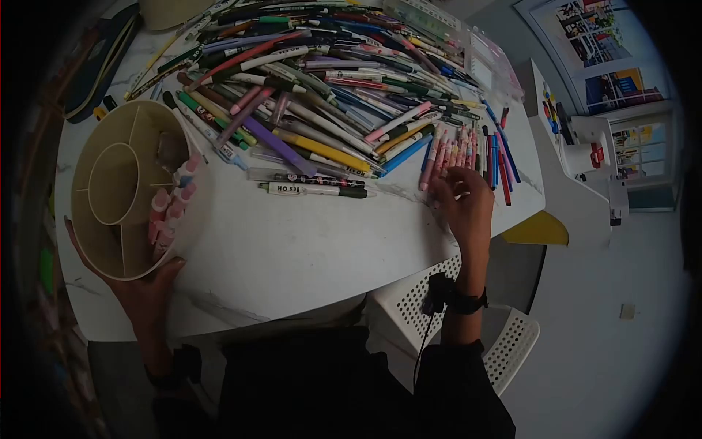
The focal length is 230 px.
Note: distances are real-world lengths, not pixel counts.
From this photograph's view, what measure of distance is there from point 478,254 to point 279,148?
282mm

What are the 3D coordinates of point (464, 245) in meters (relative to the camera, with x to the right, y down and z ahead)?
(0.145, 0.036, 0.276)

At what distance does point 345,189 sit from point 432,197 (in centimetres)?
14.3

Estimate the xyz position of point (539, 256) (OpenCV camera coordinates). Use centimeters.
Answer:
(204.9, 41.5, 186.1)

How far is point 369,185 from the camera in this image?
0.291m

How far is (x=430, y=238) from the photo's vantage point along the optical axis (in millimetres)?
330

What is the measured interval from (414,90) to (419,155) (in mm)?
112

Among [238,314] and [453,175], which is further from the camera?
[453,175]

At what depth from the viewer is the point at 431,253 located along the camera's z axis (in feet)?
1.087

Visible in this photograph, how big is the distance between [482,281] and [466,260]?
0.047 metres

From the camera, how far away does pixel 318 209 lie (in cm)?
26.3

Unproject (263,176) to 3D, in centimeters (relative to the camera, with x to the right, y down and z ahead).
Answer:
(-10.4, -4.8, 23.4)

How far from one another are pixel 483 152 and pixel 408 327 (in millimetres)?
571

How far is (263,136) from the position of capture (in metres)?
0.221

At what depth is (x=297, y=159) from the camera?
23.3cm

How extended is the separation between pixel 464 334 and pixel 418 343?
1.565 ft

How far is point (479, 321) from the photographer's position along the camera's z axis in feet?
0.990

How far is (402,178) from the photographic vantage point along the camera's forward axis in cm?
31.2

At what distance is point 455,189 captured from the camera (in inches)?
13.13
